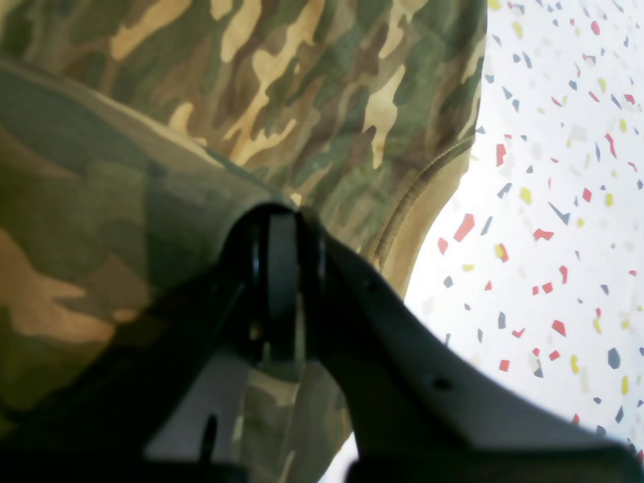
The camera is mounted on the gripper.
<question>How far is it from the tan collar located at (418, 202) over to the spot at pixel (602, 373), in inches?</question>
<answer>7.8 inches</answer>
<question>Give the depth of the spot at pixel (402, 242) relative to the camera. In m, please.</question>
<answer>0.210 meters</answer>
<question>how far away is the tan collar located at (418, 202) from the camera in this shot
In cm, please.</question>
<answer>21.7 centimeters</answer>
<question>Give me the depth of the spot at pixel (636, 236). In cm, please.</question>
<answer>33.0 centimeters</answer>
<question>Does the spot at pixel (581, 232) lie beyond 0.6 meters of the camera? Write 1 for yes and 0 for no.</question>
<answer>0</answer>
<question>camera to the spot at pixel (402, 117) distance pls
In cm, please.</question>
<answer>22.1 centimeters</answer>
